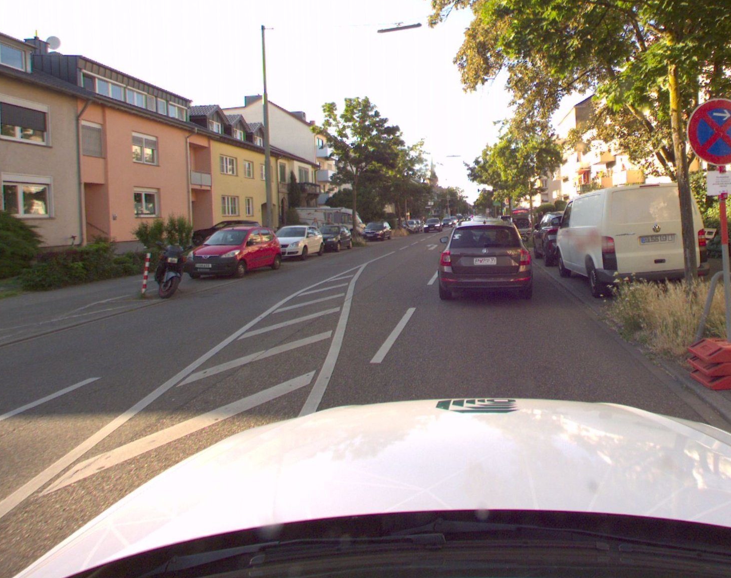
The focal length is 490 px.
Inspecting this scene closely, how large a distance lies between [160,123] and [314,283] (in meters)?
23.2

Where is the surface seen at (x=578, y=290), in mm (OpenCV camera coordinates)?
(4251, 64, 9118)

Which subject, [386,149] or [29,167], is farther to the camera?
[386,149]

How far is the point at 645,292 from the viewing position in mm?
6144

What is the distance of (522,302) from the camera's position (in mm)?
8338

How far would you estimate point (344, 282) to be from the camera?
40.9ft

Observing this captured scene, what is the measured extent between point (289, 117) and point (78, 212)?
35.6 meters

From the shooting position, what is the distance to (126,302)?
40.2 ft

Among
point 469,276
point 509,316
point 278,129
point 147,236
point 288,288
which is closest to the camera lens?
point 509,316

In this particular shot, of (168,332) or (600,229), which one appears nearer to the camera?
(600,229)

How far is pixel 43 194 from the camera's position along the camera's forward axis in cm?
2601

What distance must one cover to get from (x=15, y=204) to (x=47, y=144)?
3948mm

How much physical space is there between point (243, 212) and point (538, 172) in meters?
25.6

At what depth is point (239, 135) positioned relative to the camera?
1661 inches

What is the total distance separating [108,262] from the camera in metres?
16.9

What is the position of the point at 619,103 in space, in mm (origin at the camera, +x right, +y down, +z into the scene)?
(4142, -2960, 6973)

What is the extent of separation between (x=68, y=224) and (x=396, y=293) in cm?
2084

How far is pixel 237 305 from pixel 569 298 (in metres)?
6.35

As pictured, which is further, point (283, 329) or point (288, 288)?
point (288, 288)

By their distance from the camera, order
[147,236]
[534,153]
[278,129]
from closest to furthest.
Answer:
[534,153]
[147,236]
[278,129]

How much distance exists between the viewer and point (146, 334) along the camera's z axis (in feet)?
27.4

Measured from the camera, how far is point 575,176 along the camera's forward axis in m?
58.8

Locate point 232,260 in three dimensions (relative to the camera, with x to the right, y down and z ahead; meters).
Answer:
(-3.71, -0.90, 15.55)
